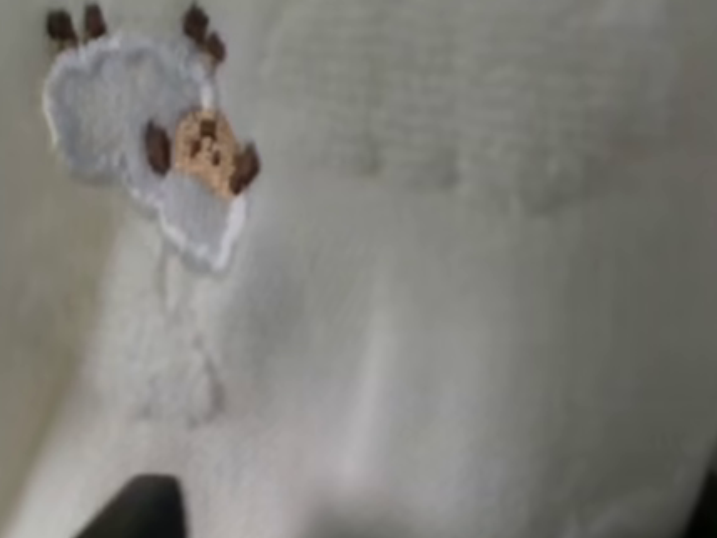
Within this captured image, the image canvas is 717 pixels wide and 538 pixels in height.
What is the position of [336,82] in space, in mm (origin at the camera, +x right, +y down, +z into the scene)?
(-2, -20, 109)

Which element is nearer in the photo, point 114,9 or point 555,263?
point 555,263

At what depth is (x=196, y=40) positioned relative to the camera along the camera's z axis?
0.125 m

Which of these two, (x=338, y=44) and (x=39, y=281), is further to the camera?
(x=39, y=281)

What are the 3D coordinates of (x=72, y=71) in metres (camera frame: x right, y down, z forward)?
(-0.038, -0.027, 0.139)

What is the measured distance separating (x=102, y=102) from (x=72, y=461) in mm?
51

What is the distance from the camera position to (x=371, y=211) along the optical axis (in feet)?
0.364

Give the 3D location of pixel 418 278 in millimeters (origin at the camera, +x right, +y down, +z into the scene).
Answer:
(6, 1, 108)

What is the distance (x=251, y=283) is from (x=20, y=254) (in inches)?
1.63

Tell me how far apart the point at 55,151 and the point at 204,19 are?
0.109ft

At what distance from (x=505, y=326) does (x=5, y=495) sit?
0.090 m

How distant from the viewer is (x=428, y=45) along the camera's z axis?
10.2cm

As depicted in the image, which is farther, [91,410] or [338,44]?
[91,410]

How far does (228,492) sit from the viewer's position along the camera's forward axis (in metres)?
0.130

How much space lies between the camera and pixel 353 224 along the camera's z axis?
0.113 m

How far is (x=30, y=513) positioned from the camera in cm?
15.4

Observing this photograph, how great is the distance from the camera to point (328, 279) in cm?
11.7

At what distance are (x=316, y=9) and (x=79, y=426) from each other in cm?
7.2

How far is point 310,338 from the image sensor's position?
4.73 inches

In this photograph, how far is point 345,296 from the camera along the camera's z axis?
0.116 metres

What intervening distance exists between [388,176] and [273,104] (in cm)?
1.9
